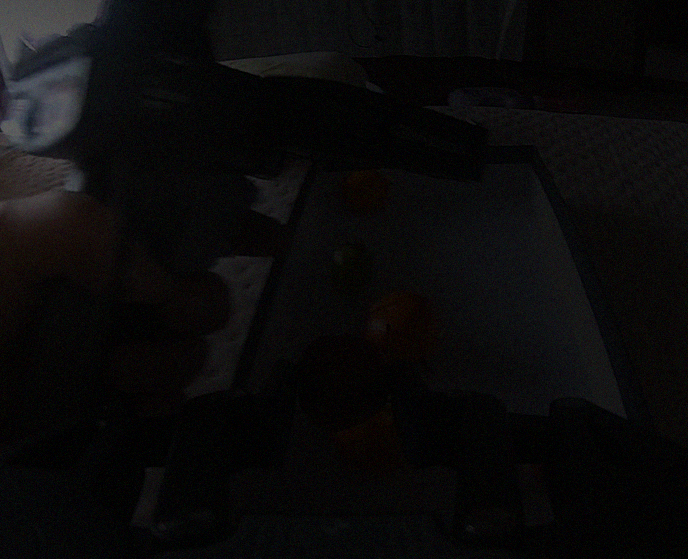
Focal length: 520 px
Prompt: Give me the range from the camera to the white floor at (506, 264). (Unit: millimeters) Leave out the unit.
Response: 326

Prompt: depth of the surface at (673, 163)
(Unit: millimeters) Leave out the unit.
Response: 415

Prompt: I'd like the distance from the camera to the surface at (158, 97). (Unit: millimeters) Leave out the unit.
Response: 112

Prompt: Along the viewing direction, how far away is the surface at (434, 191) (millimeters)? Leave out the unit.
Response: 390

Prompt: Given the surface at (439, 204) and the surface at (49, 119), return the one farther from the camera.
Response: surface at (439, 204)

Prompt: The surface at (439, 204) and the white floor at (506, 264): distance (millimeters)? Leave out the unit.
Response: 83

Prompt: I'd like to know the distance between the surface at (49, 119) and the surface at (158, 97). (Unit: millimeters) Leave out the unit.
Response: 30

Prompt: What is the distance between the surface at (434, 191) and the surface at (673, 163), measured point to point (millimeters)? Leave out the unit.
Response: 250

